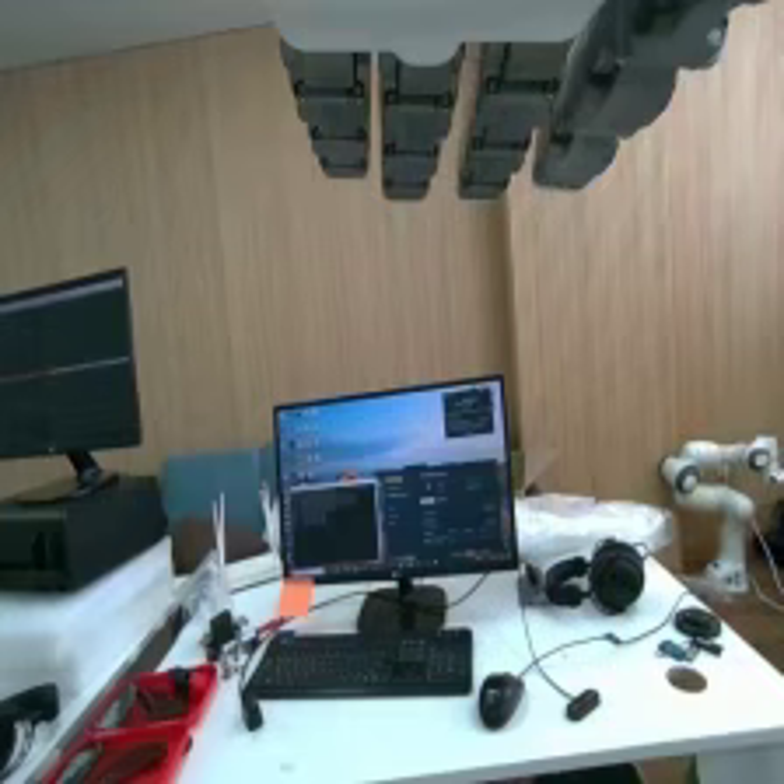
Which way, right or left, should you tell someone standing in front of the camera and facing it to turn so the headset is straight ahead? left
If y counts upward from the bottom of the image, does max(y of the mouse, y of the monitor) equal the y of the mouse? no
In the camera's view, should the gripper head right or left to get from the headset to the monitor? left
